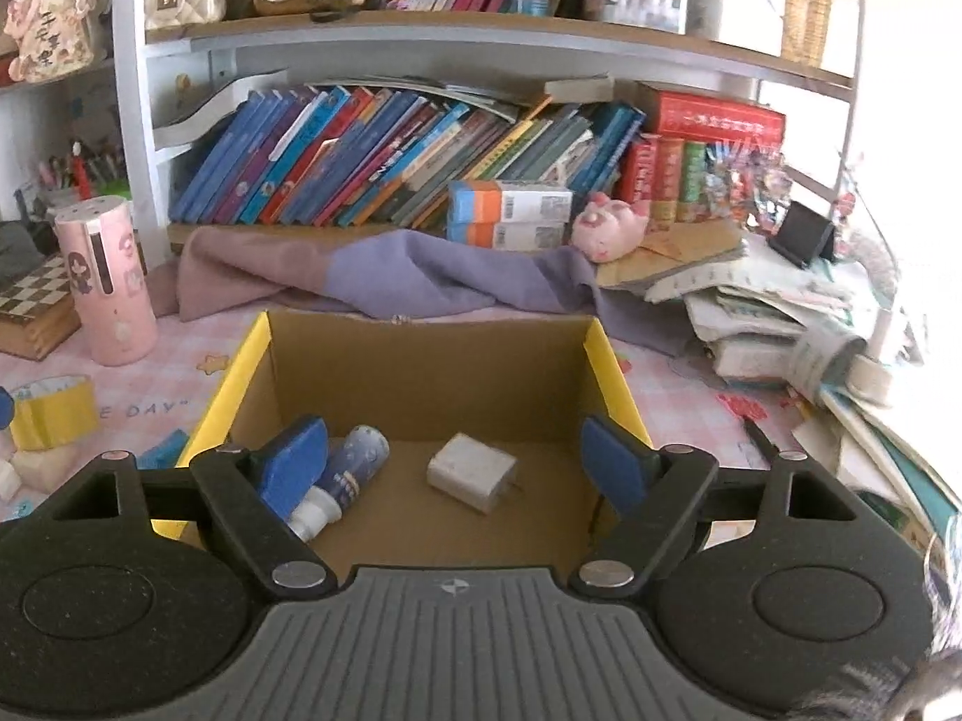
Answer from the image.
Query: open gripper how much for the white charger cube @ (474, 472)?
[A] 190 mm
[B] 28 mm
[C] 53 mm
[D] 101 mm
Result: [C] 53 mm
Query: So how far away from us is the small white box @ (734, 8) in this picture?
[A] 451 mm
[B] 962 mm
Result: [A] 451 mm
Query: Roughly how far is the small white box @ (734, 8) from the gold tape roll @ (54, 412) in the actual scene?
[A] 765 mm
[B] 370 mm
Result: [A] 765 mm
